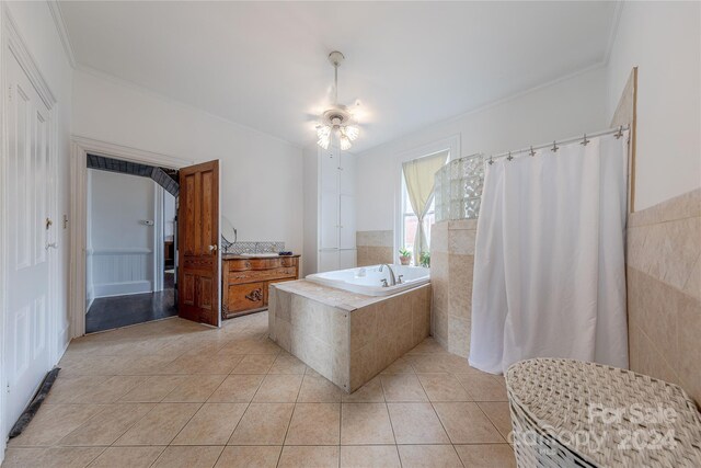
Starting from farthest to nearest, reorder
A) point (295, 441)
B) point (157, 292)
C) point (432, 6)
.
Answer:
point (157, 292) → point (432, 6) → point (295, 441)

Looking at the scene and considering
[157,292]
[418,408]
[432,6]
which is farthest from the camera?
[157,292]

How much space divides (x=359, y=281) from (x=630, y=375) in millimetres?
2557

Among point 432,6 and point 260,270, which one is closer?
point 432,6

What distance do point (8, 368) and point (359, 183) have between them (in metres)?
4.02

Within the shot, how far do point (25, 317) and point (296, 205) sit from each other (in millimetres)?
3043

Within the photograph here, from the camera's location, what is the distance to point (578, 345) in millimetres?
1470

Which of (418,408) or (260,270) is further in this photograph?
(260,270)

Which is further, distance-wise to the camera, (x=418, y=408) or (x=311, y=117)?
(x=311, y=117)

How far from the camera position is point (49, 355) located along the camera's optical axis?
5.67ft

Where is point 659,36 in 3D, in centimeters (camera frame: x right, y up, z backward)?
(137, 87, -107)

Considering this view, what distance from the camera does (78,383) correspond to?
5.27ft

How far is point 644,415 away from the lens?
23.7 inches

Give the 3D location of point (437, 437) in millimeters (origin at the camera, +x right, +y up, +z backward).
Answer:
(431, -1007, -1199)

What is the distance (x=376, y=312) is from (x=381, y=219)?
8.02 ft

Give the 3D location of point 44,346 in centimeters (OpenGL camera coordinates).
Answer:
(-207, -76, -164)

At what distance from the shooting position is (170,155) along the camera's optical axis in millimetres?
2834

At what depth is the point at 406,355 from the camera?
6.63ft

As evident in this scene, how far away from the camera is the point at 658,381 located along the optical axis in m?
0.71

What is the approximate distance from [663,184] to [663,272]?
365 mm

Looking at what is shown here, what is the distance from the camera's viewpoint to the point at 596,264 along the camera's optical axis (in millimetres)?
1429

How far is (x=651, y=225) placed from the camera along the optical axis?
1.05 m

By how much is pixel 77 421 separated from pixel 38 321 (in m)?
0.78
